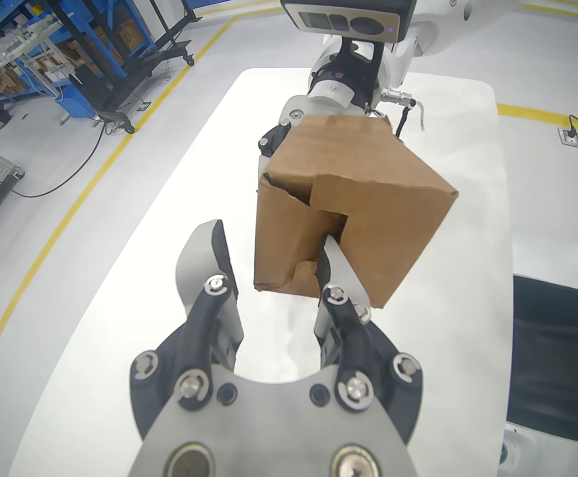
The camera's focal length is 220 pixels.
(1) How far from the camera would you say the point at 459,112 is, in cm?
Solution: 38.6 centimeters
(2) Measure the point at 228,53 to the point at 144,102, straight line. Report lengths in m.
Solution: 0.907 meters
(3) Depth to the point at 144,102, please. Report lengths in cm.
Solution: 191.8 centimeters
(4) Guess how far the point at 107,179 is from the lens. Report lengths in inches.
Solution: 61.5 inches
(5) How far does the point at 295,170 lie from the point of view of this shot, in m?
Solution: 0.102 meters
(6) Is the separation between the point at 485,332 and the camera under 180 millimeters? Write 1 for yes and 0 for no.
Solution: 0
